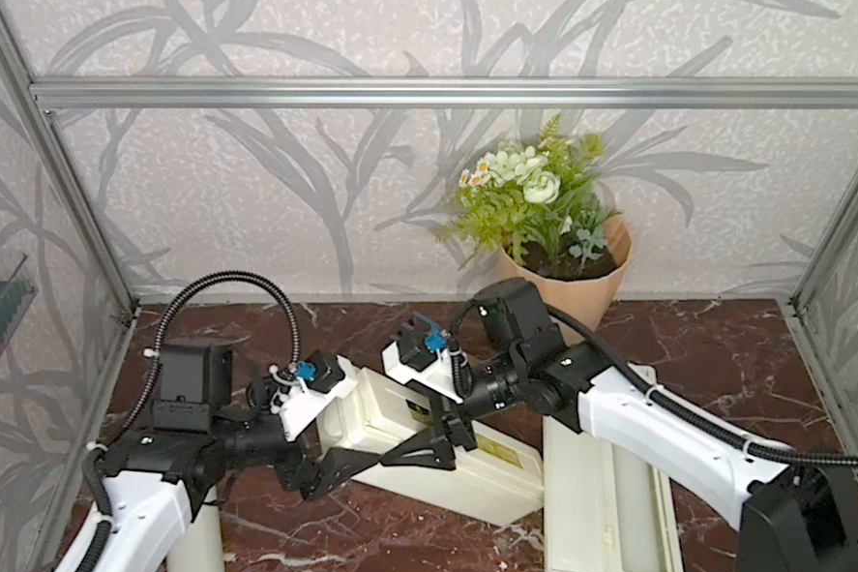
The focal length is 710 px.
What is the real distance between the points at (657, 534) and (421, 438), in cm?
35.7
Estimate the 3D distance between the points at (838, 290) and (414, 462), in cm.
84.3
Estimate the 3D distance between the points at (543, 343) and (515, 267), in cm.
33.6
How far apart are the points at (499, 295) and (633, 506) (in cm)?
37.4
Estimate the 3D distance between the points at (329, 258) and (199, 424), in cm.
63.1
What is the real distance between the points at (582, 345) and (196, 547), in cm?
54.3
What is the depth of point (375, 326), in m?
1.20
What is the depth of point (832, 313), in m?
1.21
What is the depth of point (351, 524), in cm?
96.5
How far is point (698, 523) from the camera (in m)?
0.97
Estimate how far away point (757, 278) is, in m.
1.25
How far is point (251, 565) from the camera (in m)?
0.93
